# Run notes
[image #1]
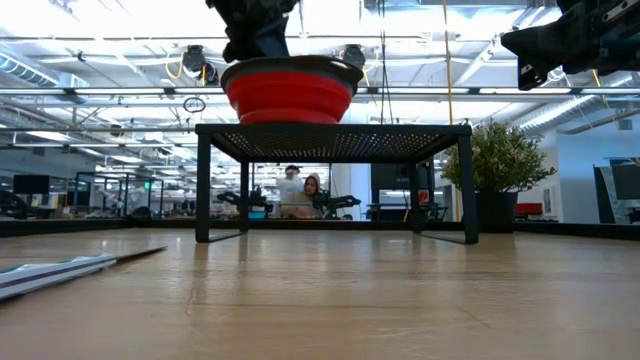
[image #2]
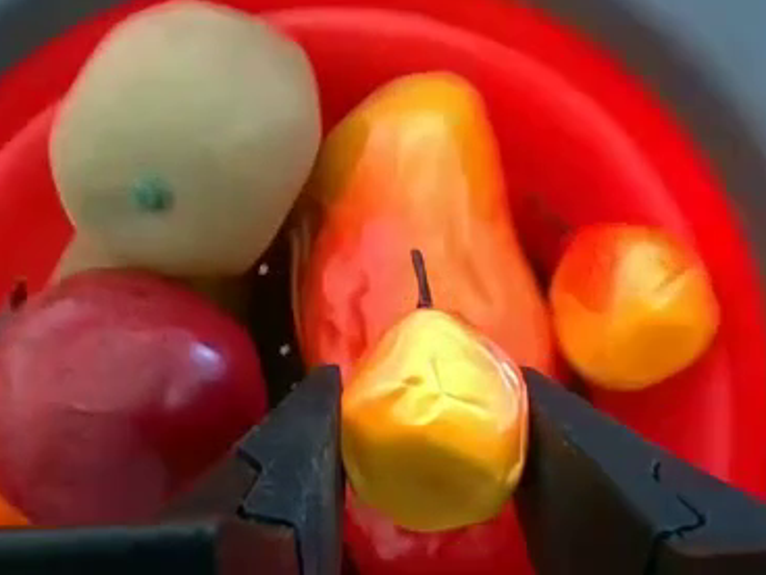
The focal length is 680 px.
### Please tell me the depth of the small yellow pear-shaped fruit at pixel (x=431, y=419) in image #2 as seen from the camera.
About 82 millimetres from the camera.

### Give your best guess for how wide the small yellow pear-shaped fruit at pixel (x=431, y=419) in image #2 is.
roughly 24 millimetres

